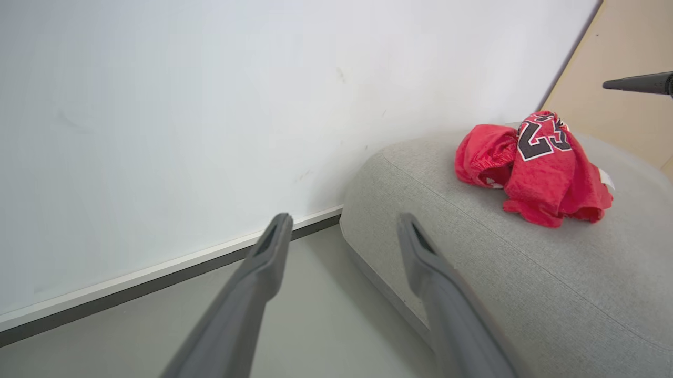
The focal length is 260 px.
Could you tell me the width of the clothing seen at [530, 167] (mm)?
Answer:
That'd be about 152 mm.
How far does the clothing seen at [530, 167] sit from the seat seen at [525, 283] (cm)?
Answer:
approx 16.1 cm
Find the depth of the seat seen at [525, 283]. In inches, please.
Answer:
Maybe 13.2 in.
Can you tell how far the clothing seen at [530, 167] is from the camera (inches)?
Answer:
I'd estimate 14.2 in.
